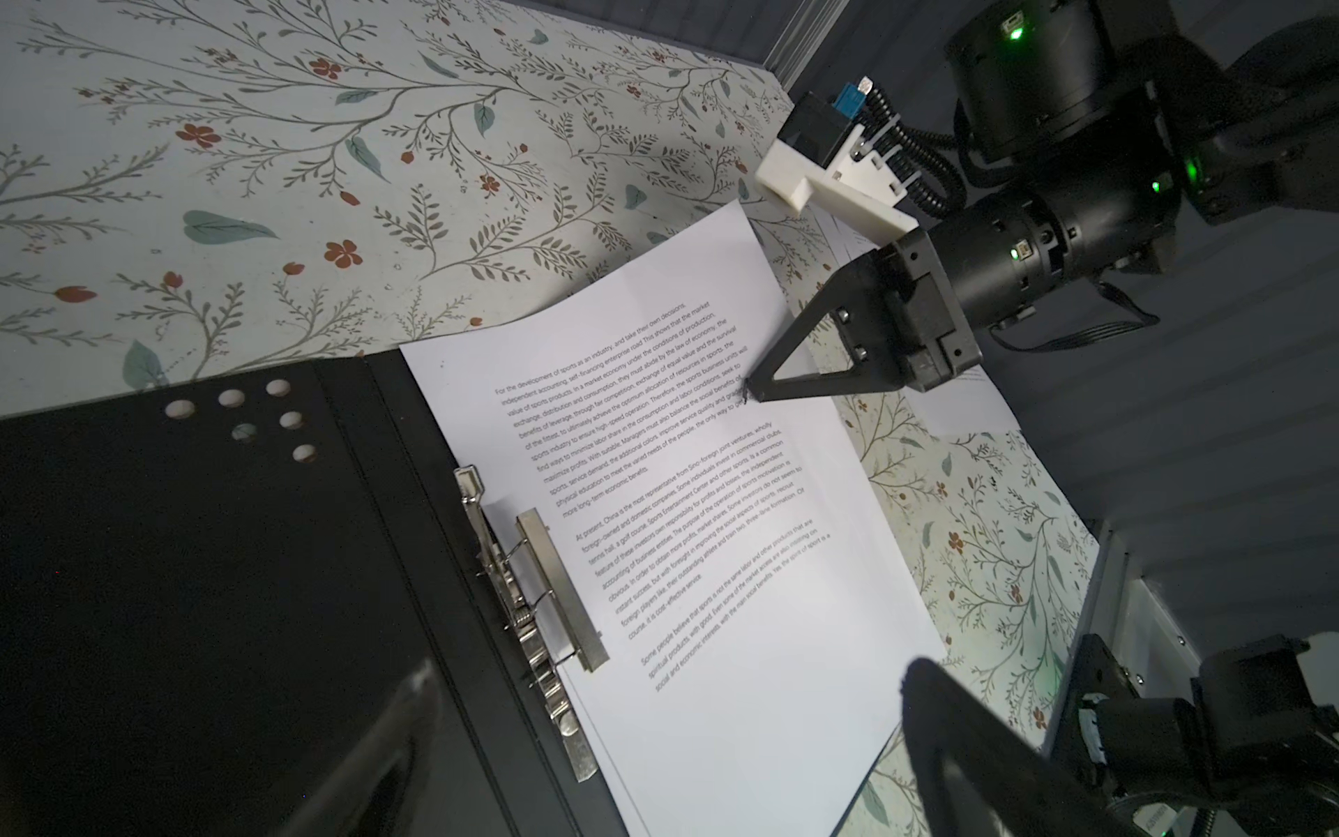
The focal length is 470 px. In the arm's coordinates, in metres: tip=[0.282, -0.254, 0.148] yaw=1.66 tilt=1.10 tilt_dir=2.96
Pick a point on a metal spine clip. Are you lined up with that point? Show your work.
Metal spine clip: at (583, 637)
Spot straight below the gripper: (516, 718)
Error right in the image ≈ 0.017 m
Error up in the image ≈ 0.026 m
Image right, in the arm's axes = (cos(yaw), sin(yaw)) = (cos(1.66), sin(1.66)) = (-0.089, 0.996)
Image up, in the arm's axes = (-sin(yaw), cos(yaw)) = (-0.996, -0.089)
Move = error right × image right + error up × image up = 0.017 × (-0.089, 0.996) + 0.026 × (-0.996, -0.089) = (-0.027, 0.015) m
Target = tip + move = (0.282, -0.254) + (-0.027, 0.015) = (0.255, -0.239) m
Length of the move = √((-0.027)² + 0.015²) = 0.031 m
Lined up (within 0.02 m)? 0.031 ≥ 0.02, so no
